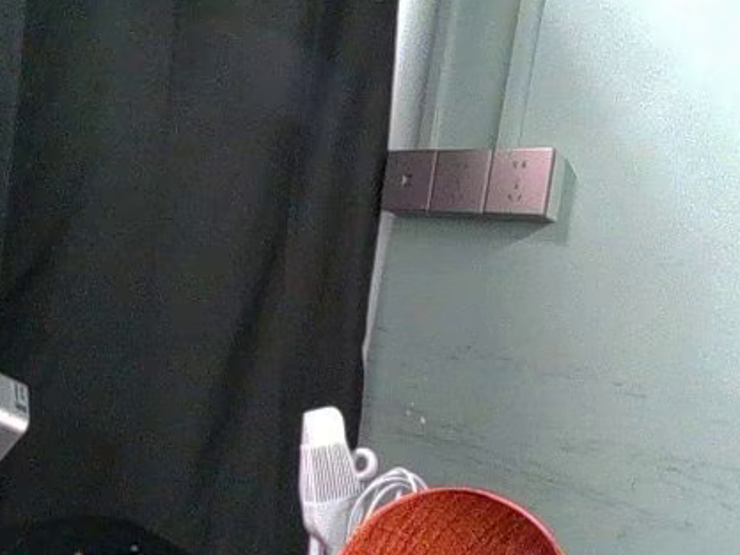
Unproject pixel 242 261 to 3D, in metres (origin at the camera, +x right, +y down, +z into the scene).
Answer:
(-0.169, -0.020, 0.944)

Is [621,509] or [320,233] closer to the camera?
[621,509]

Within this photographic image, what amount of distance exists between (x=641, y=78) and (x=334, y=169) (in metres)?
0.41

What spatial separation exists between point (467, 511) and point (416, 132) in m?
0.91

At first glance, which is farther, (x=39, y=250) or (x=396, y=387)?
(x=396, y=387)

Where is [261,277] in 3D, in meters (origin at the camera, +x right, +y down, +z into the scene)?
(-0.146, 0.001, 0.961)

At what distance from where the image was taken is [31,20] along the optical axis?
0.76 m

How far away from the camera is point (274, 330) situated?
0.97 meters

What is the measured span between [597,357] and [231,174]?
0.52 m

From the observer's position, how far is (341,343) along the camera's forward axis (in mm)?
1008

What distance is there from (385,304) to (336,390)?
14.8 centimetres

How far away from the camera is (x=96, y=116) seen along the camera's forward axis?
0.82 meters

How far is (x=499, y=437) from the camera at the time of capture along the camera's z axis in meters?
0.90

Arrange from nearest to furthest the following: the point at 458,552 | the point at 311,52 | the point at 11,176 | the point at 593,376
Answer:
1. the point at 458,552
2. the point at 11,176
3. the point at 593,376
4. the point at 311,52

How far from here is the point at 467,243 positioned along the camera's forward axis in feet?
3.17

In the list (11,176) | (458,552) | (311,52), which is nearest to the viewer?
(458,552)

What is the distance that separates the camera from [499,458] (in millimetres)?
891

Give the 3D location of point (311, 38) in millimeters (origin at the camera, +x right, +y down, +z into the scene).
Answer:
(-78, -322, 975)

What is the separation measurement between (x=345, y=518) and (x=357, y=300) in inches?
26.15

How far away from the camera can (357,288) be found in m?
1.02

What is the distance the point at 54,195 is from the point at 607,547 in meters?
0.75

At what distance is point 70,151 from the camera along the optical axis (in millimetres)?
805

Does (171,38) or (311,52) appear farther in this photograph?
(311,52)
